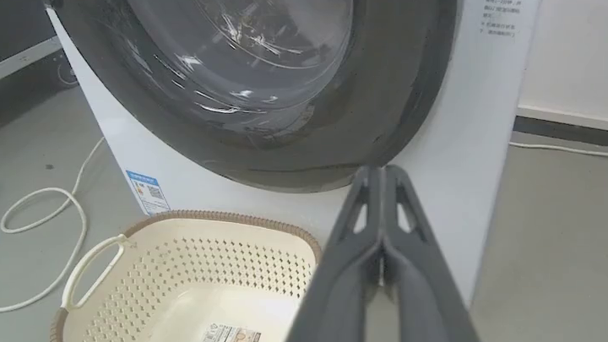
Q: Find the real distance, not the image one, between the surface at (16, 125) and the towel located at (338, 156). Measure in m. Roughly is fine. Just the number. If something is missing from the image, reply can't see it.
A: can't see it
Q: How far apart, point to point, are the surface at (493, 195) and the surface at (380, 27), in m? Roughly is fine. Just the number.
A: 0.23
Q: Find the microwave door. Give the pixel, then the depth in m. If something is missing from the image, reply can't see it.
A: can't see it
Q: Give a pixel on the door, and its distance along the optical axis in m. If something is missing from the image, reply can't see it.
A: (408, 22), 0.31 m
